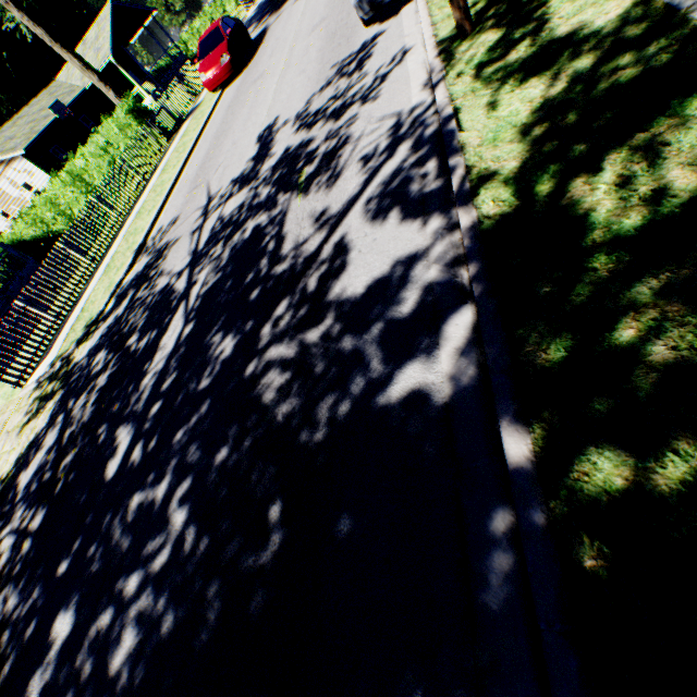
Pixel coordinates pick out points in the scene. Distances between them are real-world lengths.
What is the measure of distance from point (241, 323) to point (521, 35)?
5.00 m

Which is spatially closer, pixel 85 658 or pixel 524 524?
pixel 524 524

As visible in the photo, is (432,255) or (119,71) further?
(119,71)

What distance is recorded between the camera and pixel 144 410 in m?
5.23

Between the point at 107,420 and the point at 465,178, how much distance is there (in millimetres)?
6364

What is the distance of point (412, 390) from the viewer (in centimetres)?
283

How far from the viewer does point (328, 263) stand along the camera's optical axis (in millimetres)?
4383

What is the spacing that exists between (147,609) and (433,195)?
5.07 metres

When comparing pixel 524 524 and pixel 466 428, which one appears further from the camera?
pixel 466 428

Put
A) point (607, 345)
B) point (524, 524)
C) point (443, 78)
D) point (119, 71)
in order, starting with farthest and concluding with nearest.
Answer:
point (119, 71) > point (443, 78) > point (607, 345) > point (524, 524)

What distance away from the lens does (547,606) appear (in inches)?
66.8

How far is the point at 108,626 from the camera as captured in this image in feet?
11.4

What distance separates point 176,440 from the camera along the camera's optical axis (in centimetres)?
436

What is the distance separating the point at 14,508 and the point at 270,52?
1649 centimetres

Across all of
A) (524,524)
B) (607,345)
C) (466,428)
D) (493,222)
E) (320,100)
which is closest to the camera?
(524,524)

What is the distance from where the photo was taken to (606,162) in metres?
2.70

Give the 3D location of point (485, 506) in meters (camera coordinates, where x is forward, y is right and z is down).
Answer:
(2.15, 0.84, 0.98)

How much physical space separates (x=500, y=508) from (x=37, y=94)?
61.1 meters

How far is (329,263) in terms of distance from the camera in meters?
4.37

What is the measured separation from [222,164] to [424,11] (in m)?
5.91

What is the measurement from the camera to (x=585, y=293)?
2309mm

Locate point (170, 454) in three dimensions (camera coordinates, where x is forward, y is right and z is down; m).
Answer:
(4.29, -2.19, 1.31)

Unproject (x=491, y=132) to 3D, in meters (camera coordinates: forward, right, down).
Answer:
(3.64, 1.50, -2.26)
